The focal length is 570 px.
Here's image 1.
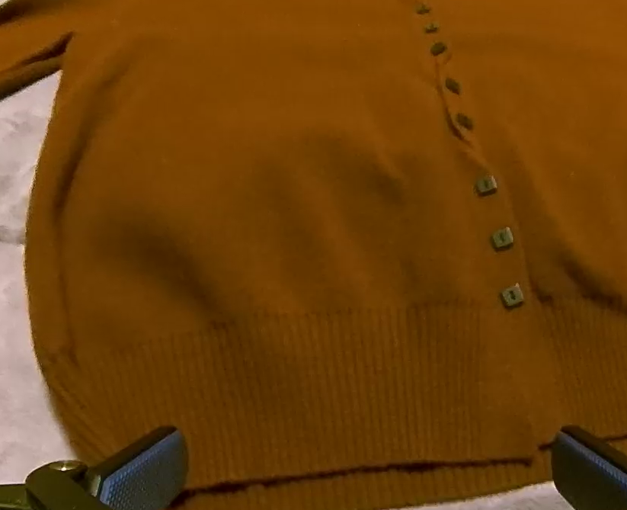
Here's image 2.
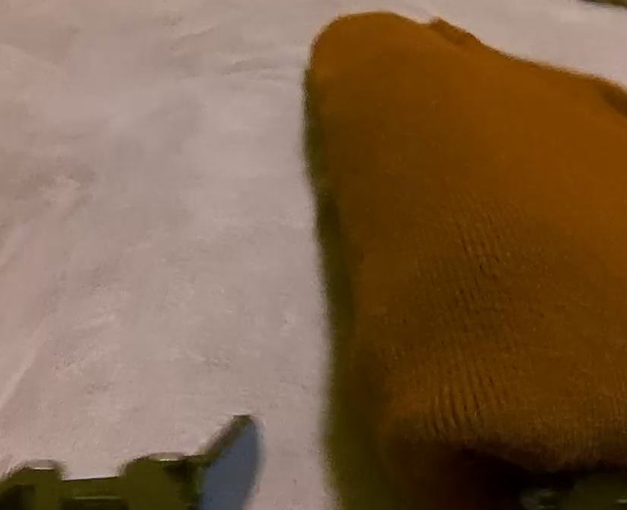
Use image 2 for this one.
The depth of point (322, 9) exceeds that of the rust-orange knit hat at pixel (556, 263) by 236 millimetres.
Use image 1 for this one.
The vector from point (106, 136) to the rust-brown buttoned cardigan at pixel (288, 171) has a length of 106 millimetres.
